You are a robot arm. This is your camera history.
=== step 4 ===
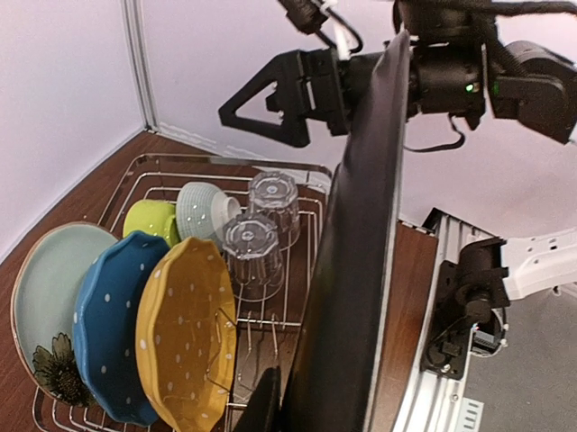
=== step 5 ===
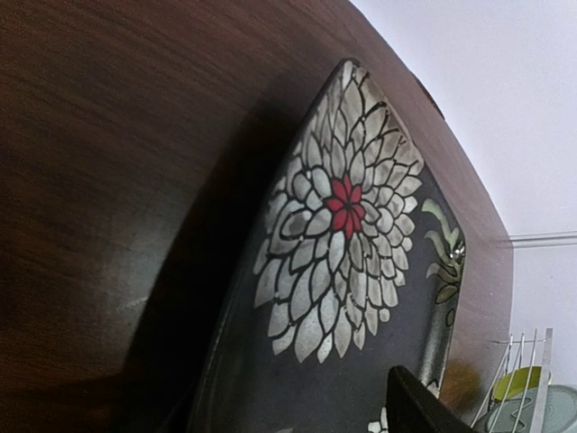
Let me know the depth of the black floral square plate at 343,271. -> 121 mm.
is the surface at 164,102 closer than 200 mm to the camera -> Yes.
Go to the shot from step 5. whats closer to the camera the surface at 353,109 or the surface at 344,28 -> The surface at 353,109.
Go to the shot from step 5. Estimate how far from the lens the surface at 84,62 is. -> 72 mm.
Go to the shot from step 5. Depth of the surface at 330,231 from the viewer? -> 115 mm.
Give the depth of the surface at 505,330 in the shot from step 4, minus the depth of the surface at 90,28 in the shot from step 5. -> 321 mm.
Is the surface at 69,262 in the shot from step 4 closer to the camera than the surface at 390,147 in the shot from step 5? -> No.
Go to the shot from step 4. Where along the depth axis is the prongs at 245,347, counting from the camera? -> 368 mm.
